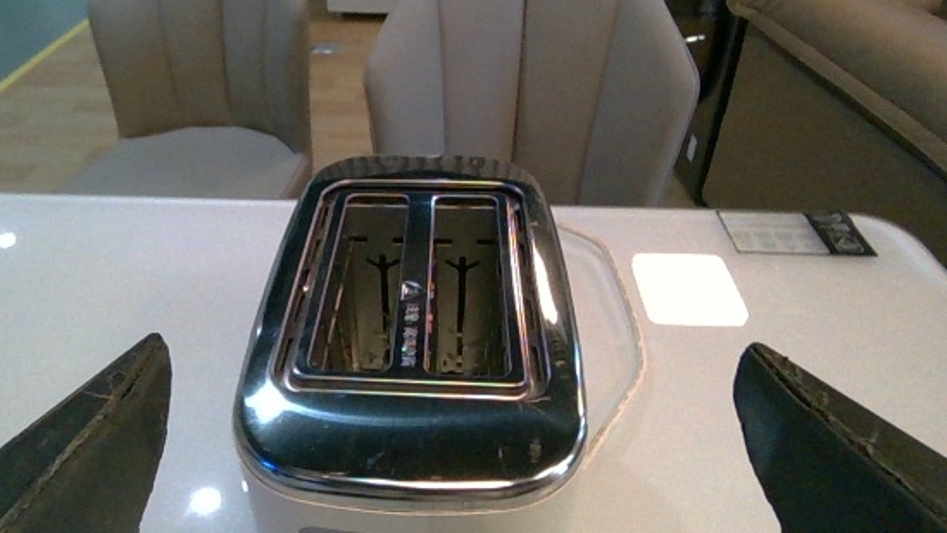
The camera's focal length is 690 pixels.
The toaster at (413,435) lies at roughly twenty-seven centimetres from the camera.
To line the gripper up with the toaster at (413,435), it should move zero centimetres left and fourteen centimetres down.
